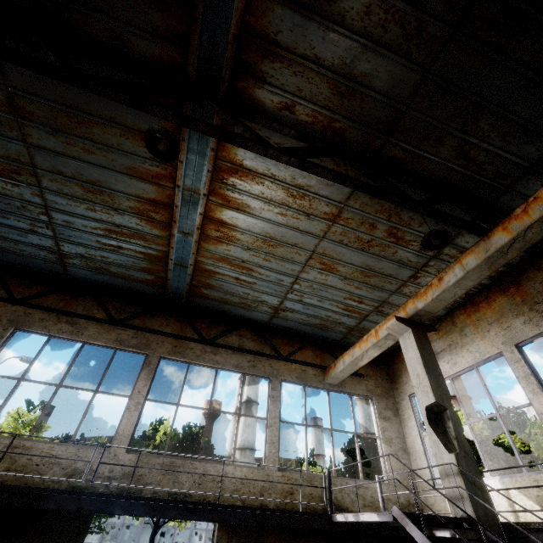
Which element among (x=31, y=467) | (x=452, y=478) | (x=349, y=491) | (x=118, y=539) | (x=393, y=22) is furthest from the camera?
(x=118, y=539)

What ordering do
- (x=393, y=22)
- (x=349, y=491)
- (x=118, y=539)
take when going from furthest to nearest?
(x=118, y=539) > (x=349, y=491) > (x=393, y=22)

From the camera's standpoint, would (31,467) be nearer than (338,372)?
Yes

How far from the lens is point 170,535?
29.3 m

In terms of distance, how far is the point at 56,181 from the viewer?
662 centimetres

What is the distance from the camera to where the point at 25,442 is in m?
6.37

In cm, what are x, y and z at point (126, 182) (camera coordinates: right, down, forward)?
(-352, -215, 660)

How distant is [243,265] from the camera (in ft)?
27.7

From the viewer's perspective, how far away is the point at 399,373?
35.0ft

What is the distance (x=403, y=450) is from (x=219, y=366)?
6915mm

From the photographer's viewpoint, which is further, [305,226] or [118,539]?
[118,539]

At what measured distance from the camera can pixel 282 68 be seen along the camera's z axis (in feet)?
15.8

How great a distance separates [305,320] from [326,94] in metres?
7.37

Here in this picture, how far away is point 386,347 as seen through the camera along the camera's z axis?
7.92 meters

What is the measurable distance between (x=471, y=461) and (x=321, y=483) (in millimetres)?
4532

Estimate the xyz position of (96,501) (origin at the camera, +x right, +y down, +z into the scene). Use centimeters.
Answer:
(-289, 379, 448)

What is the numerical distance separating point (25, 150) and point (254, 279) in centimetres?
642

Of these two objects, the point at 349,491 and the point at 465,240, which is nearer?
the point at 465,240

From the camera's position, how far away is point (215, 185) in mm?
6547

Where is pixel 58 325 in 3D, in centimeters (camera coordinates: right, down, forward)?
(-646, 163, 822)

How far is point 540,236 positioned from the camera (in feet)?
15.9

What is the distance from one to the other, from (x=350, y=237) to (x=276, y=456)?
21.8 feet

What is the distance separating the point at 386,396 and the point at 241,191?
9.32 meters
